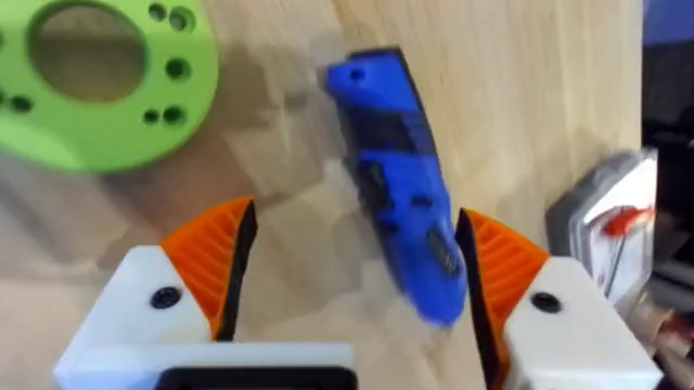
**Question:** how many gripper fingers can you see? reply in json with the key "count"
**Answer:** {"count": 2}

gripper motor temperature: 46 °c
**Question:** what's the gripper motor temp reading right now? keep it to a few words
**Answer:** 46 °c

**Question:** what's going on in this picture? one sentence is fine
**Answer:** a gripper with orange-padded white fingers is reaching toward a blue object on a wooden surface, with a green ring-shaped piece full of holes nearby.

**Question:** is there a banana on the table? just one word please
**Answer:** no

**Question:** Compare the depth of the spot seen at x=396, y=184 and the spot seen at x=607, y=232; which is closer to the camera?
**Answer:** the spot seen at x=396, y=184

